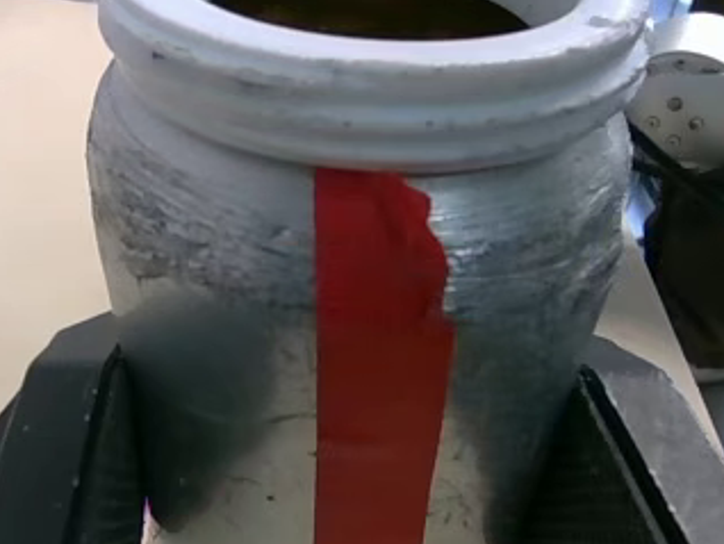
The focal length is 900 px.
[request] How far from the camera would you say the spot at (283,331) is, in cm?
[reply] approx. 6.3 centimetres
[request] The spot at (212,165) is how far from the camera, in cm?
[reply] approx. 6.1 centimetres
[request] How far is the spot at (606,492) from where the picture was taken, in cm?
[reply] approx. 7.2 centimetres
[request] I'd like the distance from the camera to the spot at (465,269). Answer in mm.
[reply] approx. 62 millimetres
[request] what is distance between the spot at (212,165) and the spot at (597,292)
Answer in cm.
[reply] approx. 3.1 centimetres
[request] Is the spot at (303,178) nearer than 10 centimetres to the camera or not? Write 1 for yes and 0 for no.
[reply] 1
